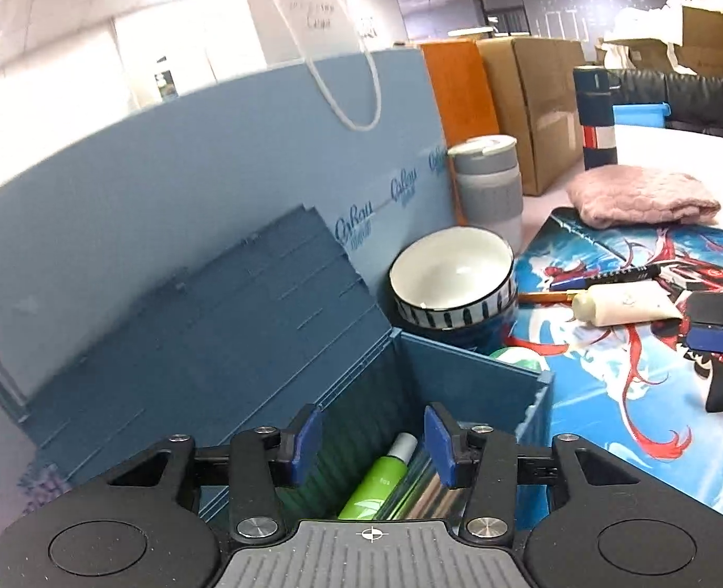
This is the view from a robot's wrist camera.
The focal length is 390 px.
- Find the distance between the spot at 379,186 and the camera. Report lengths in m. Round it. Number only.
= 0.34
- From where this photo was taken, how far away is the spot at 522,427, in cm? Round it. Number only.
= 17
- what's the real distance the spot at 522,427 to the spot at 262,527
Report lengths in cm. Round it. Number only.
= 14
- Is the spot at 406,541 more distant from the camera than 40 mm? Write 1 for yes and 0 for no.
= 1
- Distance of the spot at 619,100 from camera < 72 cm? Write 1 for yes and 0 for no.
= 0
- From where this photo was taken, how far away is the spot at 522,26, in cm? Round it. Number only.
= 470
